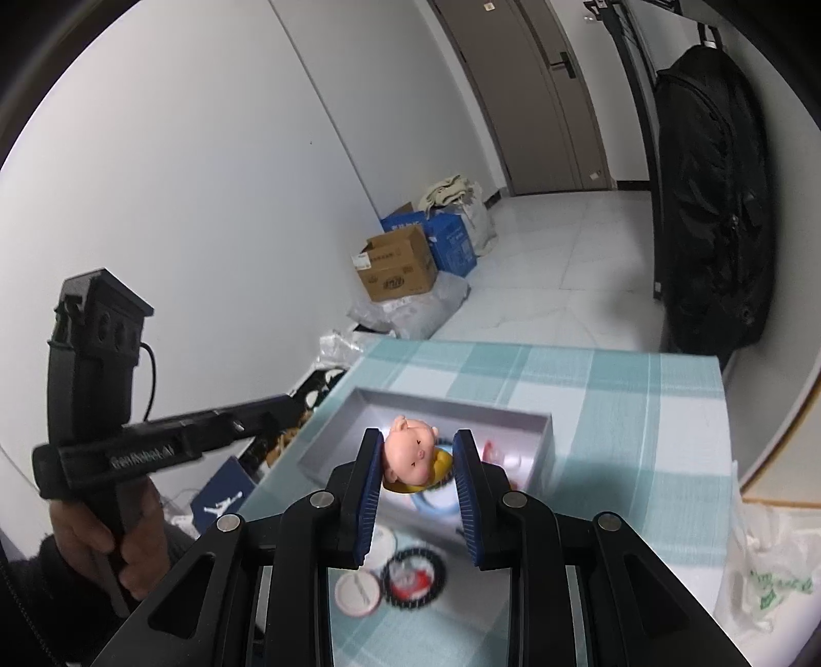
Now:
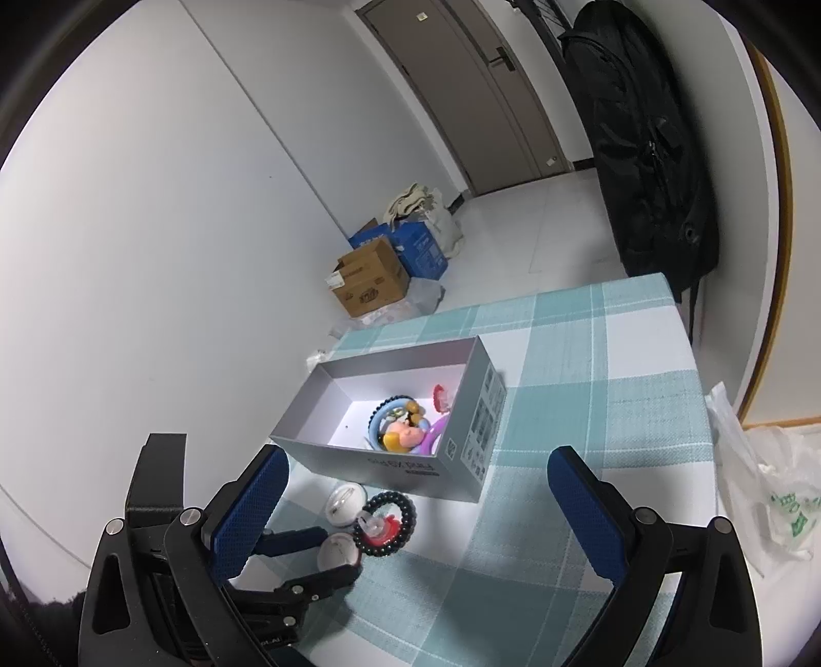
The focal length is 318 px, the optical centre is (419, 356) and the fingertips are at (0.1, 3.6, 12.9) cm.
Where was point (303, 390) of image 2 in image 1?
[336, 417]
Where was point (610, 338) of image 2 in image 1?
[662, 423]
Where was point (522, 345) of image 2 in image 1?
[575, 407]
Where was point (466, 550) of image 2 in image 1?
[497, 617]
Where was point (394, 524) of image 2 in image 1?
[425, 580]
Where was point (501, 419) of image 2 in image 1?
[548, 488]
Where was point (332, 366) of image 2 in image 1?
[371, 394]
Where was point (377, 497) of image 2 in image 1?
[410, 550]
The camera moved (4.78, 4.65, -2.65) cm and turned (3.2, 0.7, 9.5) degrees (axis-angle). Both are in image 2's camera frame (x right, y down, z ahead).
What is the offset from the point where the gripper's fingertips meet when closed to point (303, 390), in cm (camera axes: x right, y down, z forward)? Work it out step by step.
In image 1: (336, 417)
Lens distortion: small
Corrected for the turn = (336, 417) rotated by (-3.2, -0.7, -9.5) degrees = (344, 449)
Disparity in y = 449 − 390 = 59 px
Pixels from centre = 449 − 356 = 93 px
Depth = (focal length × move down − pixels from centre × move ahead) / disparity = (318 × 4.65 − 93 × (-2.65)) / 59 = (1478.7 − (-246.45)) / 59 = 1725.15 / 59 = 29.2 cm
Right of the camera ≈ -11.4 cm
Down from the camera ≈ 3.3 cm
From the fingertips = (right, down, depth) − fingertips = (-11.4, 3.3, 29.2) − (0.1, 3.6, 12.9) = (-11.5, -0.3, 16.3) cm
Between the fingers? no
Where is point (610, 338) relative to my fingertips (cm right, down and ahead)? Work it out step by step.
In image 1: (662, 423)
Lens distortion: too large to triangulate
Estimated depth ≈ 22.5 cm
Right of the camera ≈ 15.6 cm
Down from the camera ≈ -1.5 cm
From the fingertips = (right, down, depth) − fingertips = (15.6, -1.5, 22.5) − (0.1, 3.6, 12.9) = (15.5, -5.1, 9.6) cm
Between the fingers? no
